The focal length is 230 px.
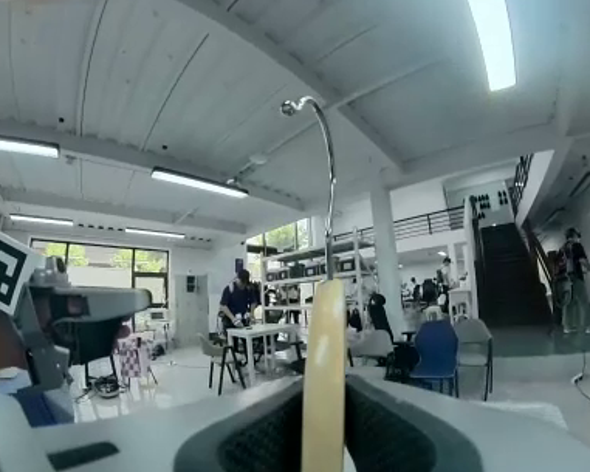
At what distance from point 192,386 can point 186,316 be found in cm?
290.3

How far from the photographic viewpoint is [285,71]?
4.794 ft

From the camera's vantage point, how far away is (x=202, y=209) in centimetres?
425.6

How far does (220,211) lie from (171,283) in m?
2.51

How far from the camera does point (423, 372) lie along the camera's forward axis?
1.63 meters

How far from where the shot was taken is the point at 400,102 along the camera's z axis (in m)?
1.88

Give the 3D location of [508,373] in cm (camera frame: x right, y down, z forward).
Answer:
(217.9, 139.8, 154.4)

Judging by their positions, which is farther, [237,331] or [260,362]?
[260,362]

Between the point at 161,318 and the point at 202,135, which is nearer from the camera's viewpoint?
the point at 202,135

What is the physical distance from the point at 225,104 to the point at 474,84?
2.14 metres

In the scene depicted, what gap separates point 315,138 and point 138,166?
197.3cm

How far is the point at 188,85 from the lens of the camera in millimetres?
1720

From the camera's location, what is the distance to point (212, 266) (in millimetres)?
5836

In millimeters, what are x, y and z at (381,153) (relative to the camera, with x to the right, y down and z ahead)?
(910, -908, 2373)

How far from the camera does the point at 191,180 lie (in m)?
2.51

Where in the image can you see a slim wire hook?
(332, 178)

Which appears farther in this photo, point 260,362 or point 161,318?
point 161,318

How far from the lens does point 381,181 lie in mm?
3024
